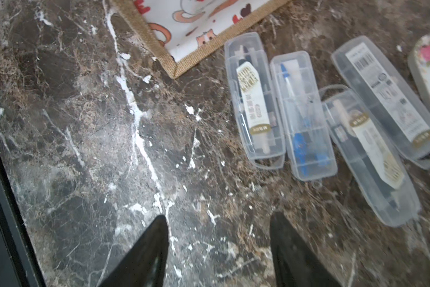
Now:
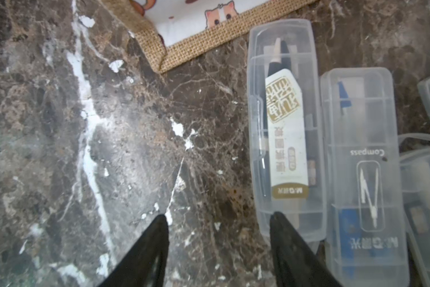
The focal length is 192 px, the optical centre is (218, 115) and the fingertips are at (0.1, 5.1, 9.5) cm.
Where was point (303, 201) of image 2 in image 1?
[269, 133]
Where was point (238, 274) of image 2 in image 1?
[240, 190]
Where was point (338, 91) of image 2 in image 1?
[280, 68]
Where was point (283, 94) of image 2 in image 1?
[247, 75]
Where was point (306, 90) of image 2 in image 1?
[261, 71]
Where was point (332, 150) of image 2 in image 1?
[281, 102]
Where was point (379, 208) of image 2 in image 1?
[313, 130]
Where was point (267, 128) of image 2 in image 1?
[241, 97]
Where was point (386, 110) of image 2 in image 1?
[310, 74]
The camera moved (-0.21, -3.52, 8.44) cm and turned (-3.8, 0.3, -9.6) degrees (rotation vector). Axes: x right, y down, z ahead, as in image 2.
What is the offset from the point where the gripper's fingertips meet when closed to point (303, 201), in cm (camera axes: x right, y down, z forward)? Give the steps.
Match in image 1: (269, 133)
Lens distortion: small
With the camera's turn undone = (269, 133) rotated by (3.8, -0.3, 9.6) degrees = (265, 128)
Disparity in y = 128 - 201 = -73 px
Pixels from centre = 128 - 115 = 13 px
Depth = (focal length × move down - pixels from centre × move ahead) / disparity = (192 × (-3.52) - 13 × 8.44) / (-73) = (-675.84 - 109.72) / (-73) = -785.56 / (-73) = 10.8 cm
Right of the camera ≈ 4.8 cm
Down from the camera ≈ 4.5 cm
From the fingertips = (right, down, depth) - fingertips = (4.8, 4.5, 10.8) - (0.1, 5.1, 9.5) = (4.7, -0.6, 1.3) cm
Is that point where the fingertips would close? maybe
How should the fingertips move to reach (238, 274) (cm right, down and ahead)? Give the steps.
Match in image 1: (240, 190)
Lens distortion: small
With the camera's turn undone = (240, 190) rotated by (3.8, -0.3, 9.6) degrees = (227, 178)
Disparity in y = 178 - 274 = -96 px
Pixels from centre = 178 - 115 = 63 px
Depth = (focal length × move down - pixels from centre × move ahead) / disparity = (192 × (-3.52) - 63 × 8.44) / (-96) = (-675.84 - 531.72) / (-96) = -1207.56 / (-96) = 12.6 cm
Right of the camera ≈ 1.3 cm
Down from the camera ≈ 9.8 cm
From the fingertips = (right, down, depth) - fingertips = (1.3, 9.8, 12.6) - (0.1, 5.1, 9.5) = (1.2, 4.7, 3.1) cm
Is that point where the fingertips would close? no
